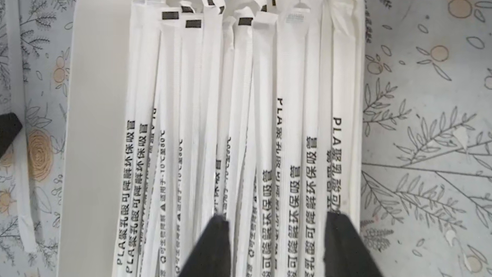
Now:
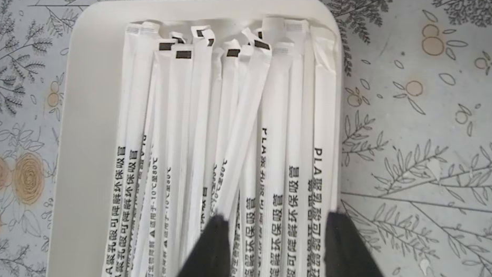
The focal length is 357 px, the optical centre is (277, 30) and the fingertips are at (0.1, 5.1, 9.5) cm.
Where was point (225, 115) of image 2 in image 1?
[238, 86]
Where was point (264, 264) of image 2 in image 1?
[281, 237]
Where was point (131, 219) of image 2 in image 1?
[143, 193]
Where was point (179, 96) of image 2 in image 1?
[189, 67]
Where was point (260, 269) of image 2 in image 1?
[278, 242]
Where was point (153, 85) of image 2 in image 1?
[162, 56]
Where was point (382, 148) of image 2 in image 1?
[404, 116]
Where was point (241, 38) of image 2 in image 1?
[254, 5]
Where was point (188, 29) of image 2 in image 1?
out of view
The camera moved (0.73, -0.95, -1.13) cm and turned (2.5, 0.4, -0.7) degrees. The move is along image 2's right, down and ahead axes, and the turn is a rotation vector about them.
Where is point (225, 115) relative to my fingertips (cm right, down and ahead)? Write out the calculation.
Same point in image 1: (238, 86)
Lens distortion: small, but non-square pixels can throw off triangulation
Depth ≈ 23.2 cm
Right of the camera ≈ -3.4 cm
Down from the camera ≈ 5.1 cm
From the fingertips = (right, down, depth) - fingertips = (-3.4, 5.1, 23.2) - (0.1, 5.1, 9.5) = (-3.5, 0.0, 13.7) cm
If I closed now, would that point be between the fingertips? no
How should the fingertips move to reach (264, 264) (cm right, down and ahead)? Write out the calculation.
Same point in image 1: (281, 237)
Lens distortion: small
With the camera's turn undone = (281, 237) rotated by (-2.5, -0.4, 0.7) degrees = (276, 258)
Shift in x = 276 - 264 = 12 px
Pixels from centre = 276 - 277 = -1 px
Depth = (focal length × move right - pixels from centre × move ahead) / shift = (357 × 0.73 - (-1) × (-1.13)) / 12 = (260.61 - 1.13) / 12 = 259.48 / 12 = 21.6 cm
Right of the camera ≈ -0.8 cm
Down from the camera ≈ 13.1 cm
From the fingertips = (right, down, depth) - fingertips = (-0.8, 13.1, 21.6) - (0.1, 5.1, 9.5) = (-0.9, 8.0, 12.1) cm
If I closed now, would that point be between the fingertips? no
